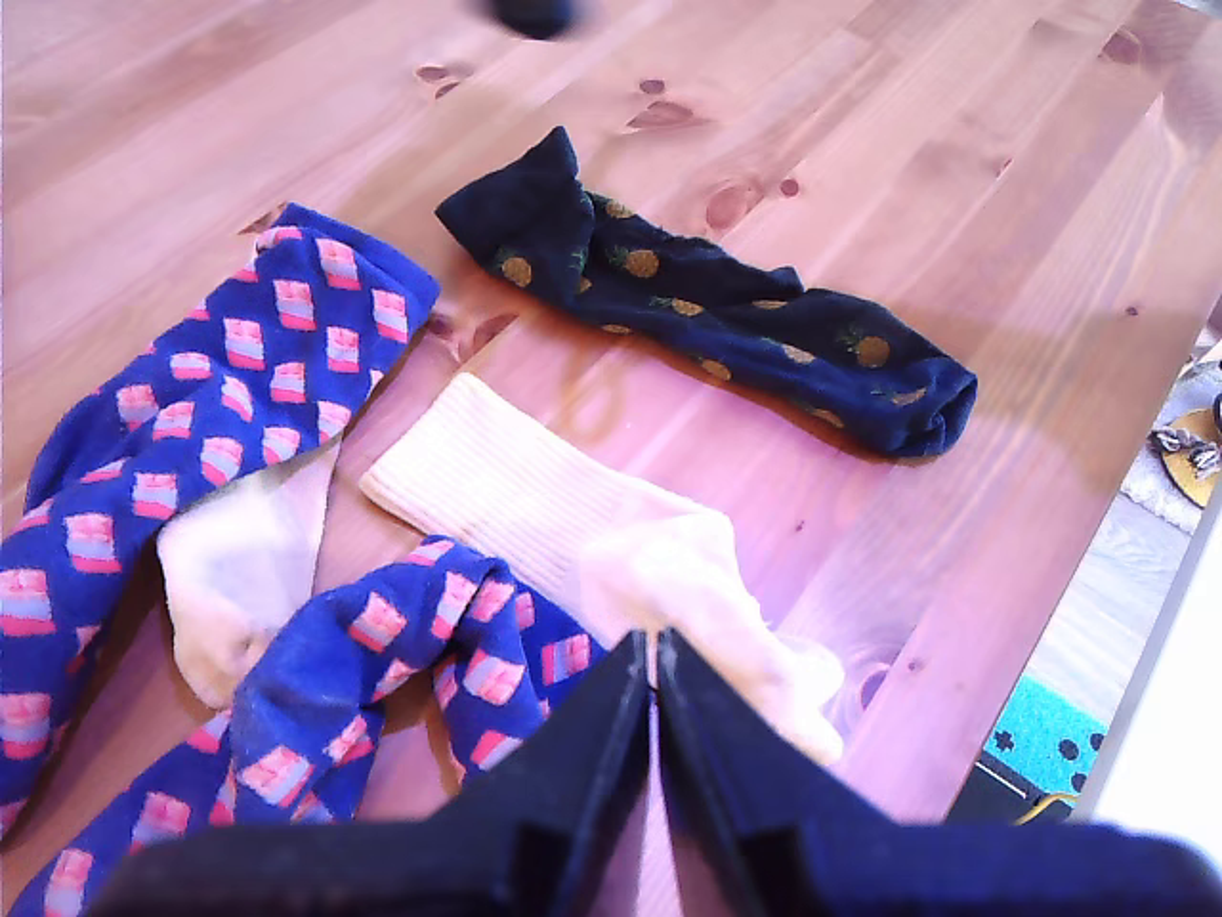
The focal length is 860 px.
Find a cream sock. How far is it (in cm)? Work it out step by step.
Position in the image: (631, 554)
Edges: (405, 435), (842, 679)
Size in pixels = sqrt((842 - 405)^2 + (679 - 435)^2) = 501 px
Real size: about 20.7 cm
Depth = focal length * real size / size in pixels = 860 * 20.7 / 501 = 35.5 cm
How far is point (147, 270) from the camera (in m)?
0.420
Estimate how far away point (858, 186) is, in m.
0.486
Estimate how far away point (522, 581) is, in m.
0.349
